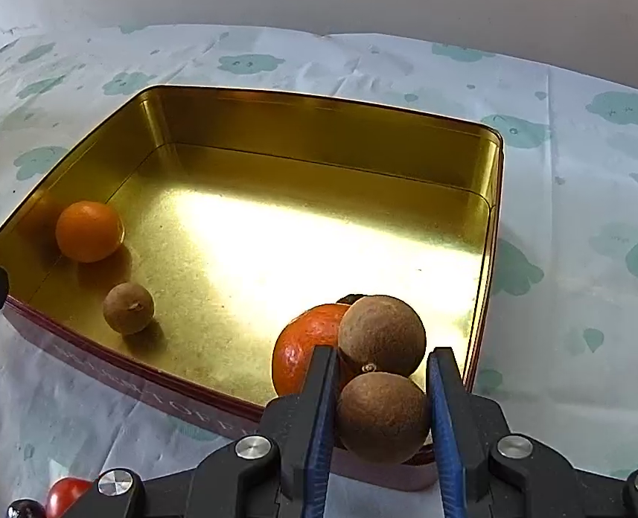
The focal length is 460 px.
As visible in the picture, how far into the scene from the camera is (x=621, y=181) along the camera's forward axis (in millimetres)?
259

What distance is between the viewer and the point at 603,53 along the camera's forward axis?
1.397 feet

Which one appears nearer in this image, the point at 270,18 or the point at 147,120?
the point at 147,120

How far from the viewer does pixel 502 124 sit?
1.011ft

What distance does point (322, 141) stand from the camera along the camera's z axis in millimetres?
273

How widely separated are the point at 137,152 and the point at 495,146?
0.23 m

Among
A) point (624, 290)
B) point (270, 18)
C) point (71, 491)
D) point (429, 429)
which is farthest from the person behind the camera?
point (270, 18)

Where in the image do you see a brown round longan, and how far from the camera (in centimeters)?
[383, 416], 10.0 centimeters

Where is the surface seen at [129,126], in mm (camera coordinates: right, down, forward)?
(-130, -87, 281)

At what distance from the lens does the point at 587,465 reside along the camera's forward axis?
150mm

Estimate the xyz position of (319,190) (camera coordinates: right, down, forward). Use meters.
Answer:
(0.000, -0.040, 0.271)

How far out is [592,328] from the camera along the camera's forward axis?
19.2 centimetres

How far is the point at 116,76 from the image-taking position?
0.42m

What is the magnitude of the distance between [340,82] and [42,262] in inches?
10.37

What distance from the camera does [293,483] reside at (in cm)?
7.3

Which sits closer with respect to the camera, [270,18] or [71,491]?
[71,491]

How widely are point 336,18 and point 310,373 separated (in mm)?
558

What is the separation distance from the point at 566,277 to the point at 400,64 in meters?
0.25
